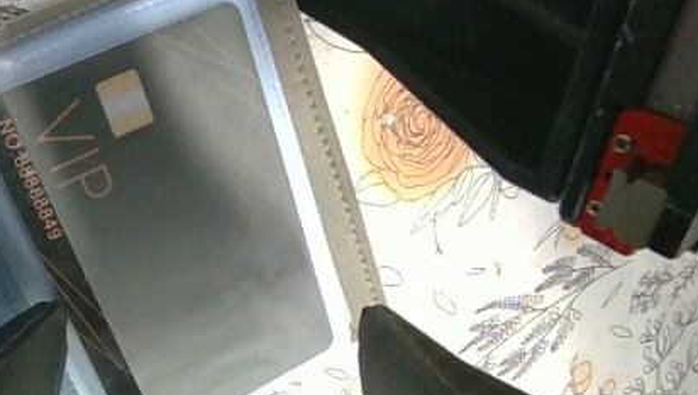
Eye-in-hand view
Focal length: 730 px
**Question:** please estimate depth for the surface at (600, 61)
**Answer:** 9.4 centimetres

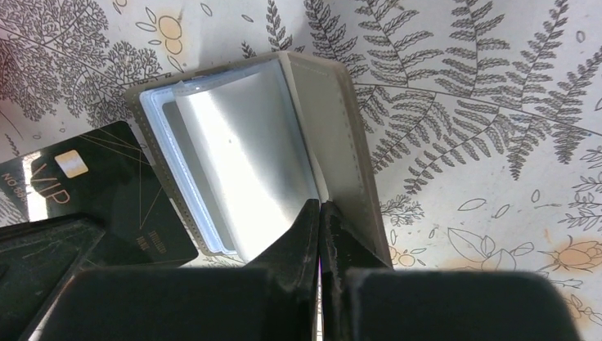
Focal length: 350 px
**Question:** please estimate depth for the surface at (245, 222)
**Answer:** 16.8 centimetres

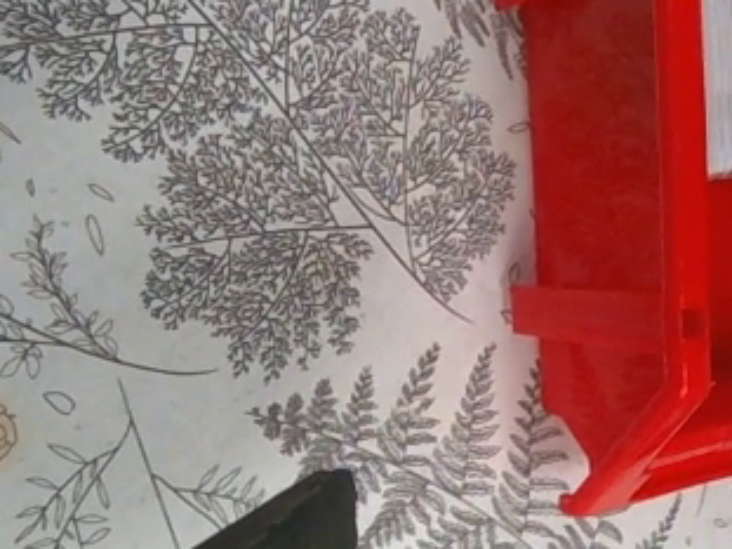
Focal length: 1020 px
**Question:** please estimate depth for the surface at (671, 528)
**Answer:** 31.5 centimetres

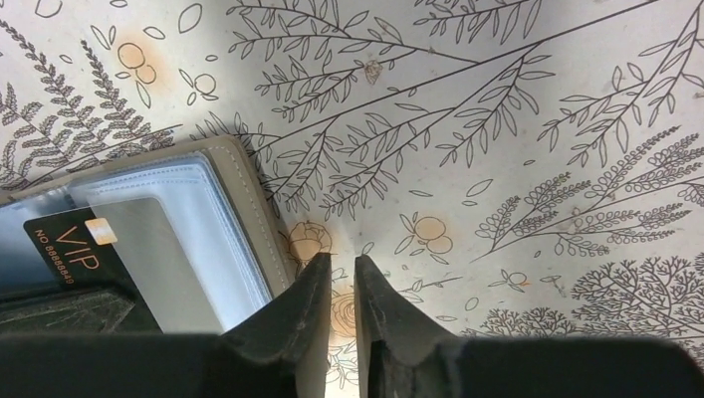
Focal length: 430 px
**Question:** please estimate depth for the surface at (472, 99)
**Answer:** 12.1 centimetres

